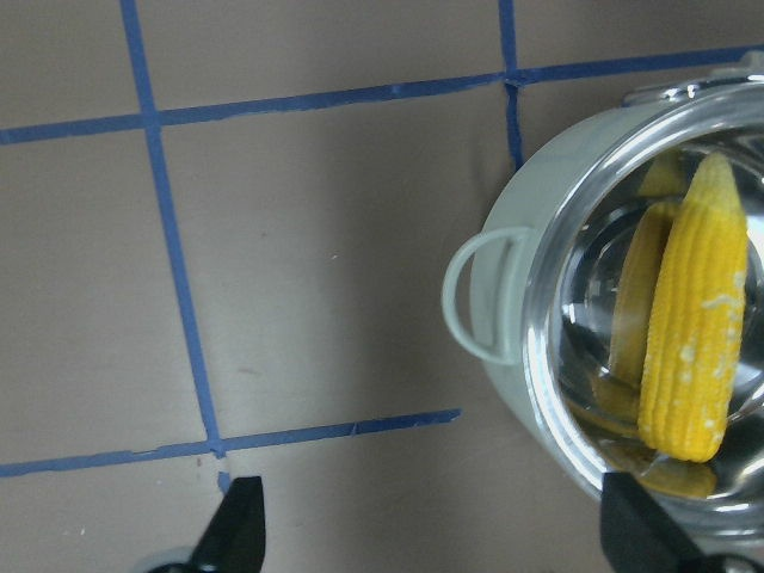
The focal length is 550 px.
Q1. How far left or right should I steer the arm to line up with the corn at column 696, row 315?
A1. 6.7 in to the right.

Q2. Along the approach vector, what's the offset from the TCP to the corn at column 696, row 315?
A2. 6.6 in.

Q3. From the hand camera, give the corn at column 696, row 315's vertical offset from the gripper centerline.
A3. 0.9 in up.

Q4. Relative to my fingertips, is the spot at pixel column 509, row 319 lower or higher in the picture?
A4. Higher.

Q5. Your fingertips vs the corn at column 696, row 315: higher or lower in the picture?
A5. Lower.

